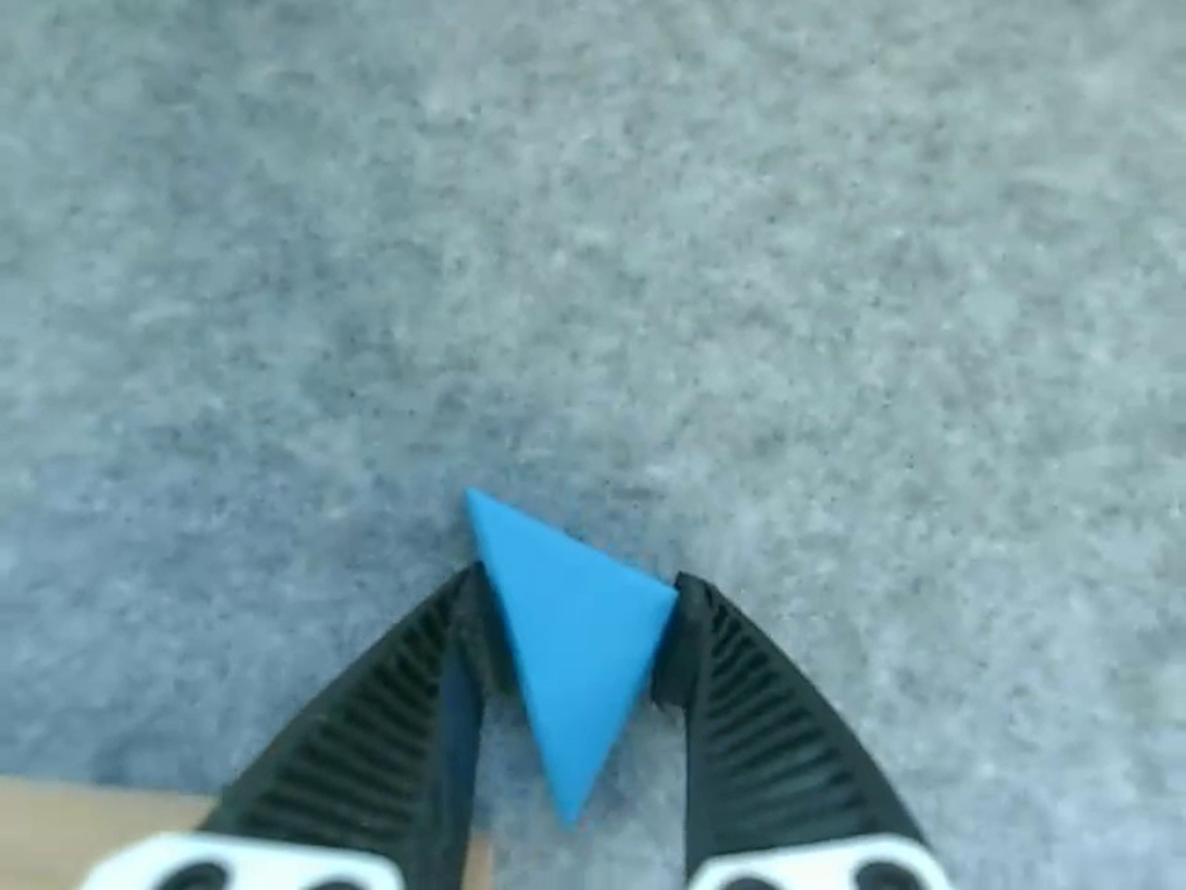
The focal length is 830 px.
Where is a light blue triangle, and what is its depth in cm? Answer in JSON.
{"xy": [569, 640], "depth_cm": 10.9}
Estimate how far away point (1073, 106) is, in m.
0.140
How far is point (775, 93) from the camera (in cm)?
13.8
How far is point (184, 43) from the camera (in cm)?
13.6
